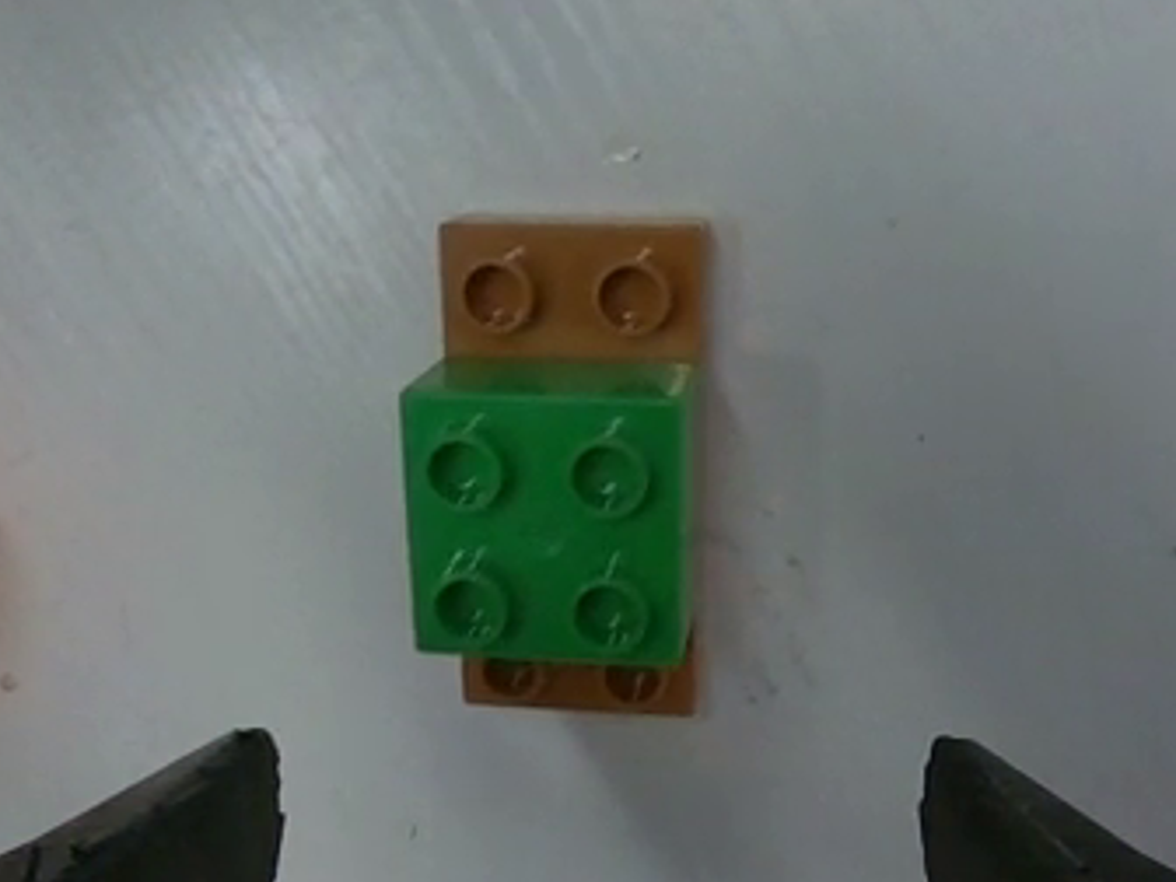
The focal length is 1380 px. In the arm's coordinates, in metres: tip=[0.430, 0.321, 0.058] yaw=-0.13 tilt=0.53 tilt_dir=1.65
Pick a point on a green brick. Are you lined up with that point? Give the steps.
Green brick: at (551, 470)
Going straight down, the gripper lands at: (638, 646)
Offset right in the picture ~ -0.007 m
Offset up in the picture ~ 0.029 m
Picture right, in the arm's axes = (cos(yaw), sin(yaw)) = (cos(-0.13), sin(-0.13)) = (0.992, -0.130)
Picture up, in the arm's axes = (-sin(yaw), cos(yaw)) = (0.130, 0.992)
Move = offset right * picture right + offset up * picture up = -0.007 * (0.992, -0.130) + 0.029 * (0.130, 0.992) = (-0.003, 0.030) m
Goal = tip + move = (0.430, 0.321) + (-0.003, 0.030) = (0.427, 0.351) m
Length of the move = sqrt((-0.003)**2 + 0.030**2) = 0.030 m
Lined up (within 0.02 m)? 0.030 >= 0.02, so no
